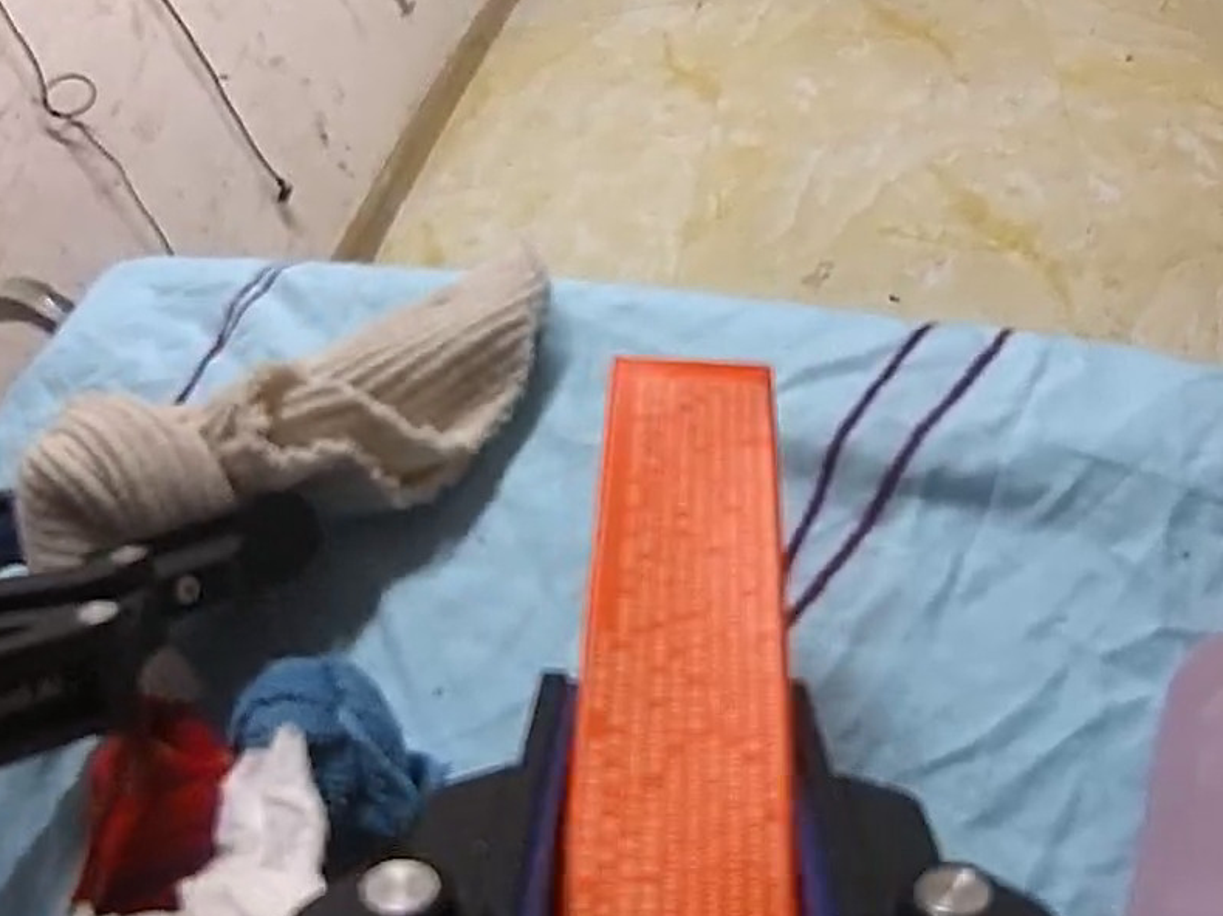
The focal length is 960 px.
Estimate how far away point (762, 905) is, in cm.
8.4
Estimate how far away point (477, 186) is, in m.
1.651
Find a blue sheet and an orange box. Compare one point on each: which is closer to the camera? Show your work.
Blue sheet: pixel (1104, 508), depth ≈ 16.1 cm
Orange box: pixel (683, 864), depth ≈ 8.7 cm
Compare the depths: 8.7 < 16.1
Closer to the camera: orange box
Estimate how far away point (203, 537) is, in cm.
17.6
